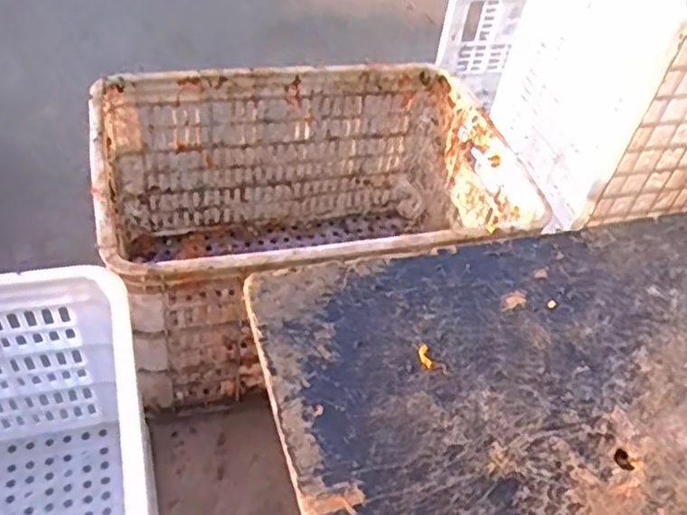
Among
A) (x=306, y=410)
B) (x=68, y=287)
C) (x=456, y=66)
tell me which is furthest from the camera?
(x=456, y=66)

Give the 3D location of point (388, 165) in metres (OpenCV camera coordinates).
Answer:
(0.076, -0.157, 1.161)

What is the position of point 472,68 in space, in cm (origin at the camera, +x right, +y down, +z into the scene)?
(29.0, -42.7, 153.2)

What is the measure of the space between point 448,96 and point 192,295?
1.844ft

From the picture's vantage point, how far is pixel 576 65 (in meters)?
1.013

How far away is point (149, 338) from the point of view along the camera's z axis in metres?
0.759

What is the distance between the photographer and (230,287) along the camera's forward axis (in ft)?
2.430

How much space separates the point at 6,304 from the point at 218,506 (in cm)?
34.7

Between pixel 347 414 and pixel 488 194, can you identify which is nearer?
pixel 347 414

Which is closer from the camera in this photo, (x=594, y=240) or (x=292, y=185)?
(x=594, y=240)

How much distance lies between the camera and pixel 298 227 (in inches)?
46.62

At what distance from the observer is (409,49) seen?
1.933 metres

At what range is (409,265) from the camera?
72.0 centimetres

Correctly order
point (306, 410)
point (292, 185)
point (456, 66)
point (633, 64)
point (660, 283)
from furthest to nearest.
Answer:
point (456, 66)
point (292, 185)
point (633, 64)
point (660, 283)
point (306, 410)

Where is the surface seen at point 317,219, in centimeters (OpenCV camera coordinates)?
(-4.5, -6.7, 119.0)

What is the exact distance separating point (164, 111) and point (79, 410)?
1.352 feet

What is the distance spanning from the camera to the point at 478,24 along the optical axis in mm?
1482

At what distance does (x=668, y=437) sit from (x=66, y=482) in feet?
2.175

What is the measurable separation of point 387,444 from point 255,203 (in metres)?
0.621

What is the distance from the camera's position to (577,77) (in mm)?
1015

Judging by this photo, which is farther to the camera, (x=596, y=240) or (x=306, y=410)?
(x=596, y=240)

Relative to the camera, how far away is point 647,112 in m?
0.902

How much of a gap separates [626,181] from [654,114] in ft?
0.387
